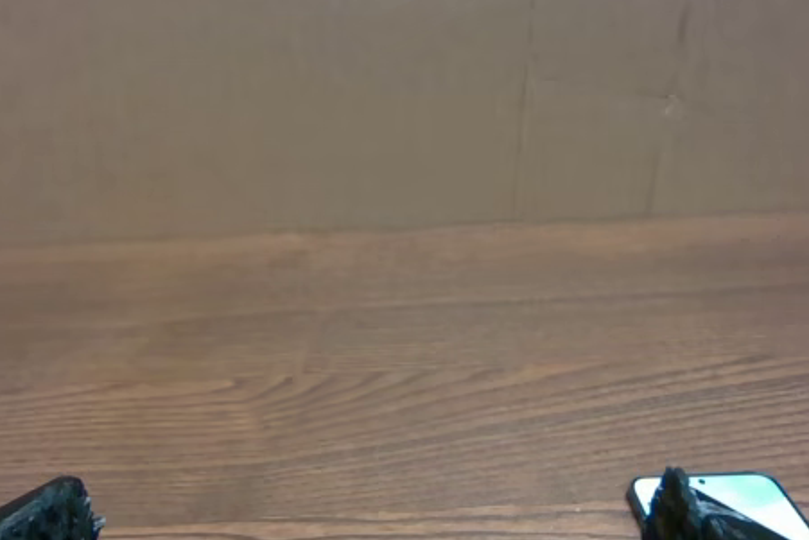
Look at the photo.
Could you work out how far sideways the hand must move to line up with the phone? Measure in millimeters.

With respect to the gripper tips, the lateral displacement of the phone is 186 millimeters right.

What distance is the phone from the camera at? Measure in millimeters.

By my estimate, the phone is 292 millimeters from the camera.

